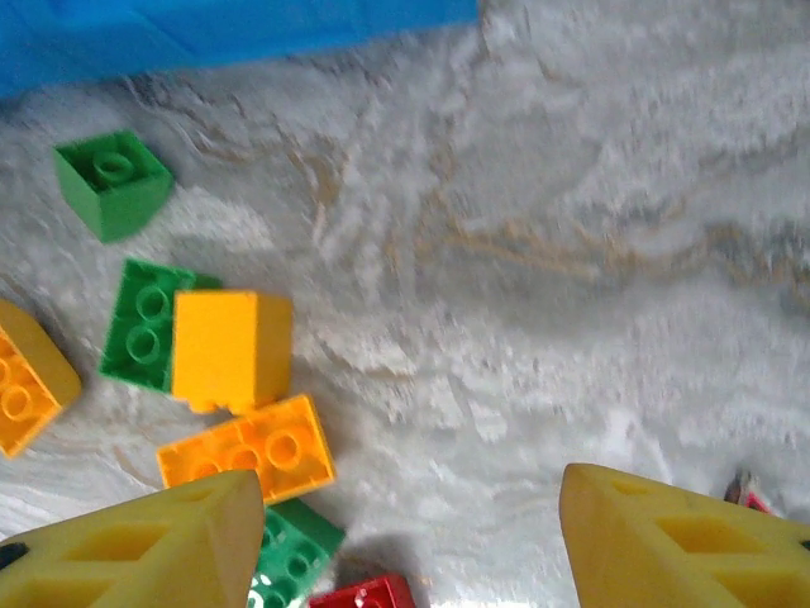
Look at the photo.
Given the orange-yellow studded plastic brick at (276, 442) and the green brick at (114, 183), the object more distant from the gripper's fingertips is the green brick.
Horizontal move in the image needed to bring the red lego at (395, 585) to the green brick at (114, 183): left.
In image terms, the vertical direction the red lego at (395, 585) must move to reach the orange-yellow studded plastic brick at (276, 442) is up.
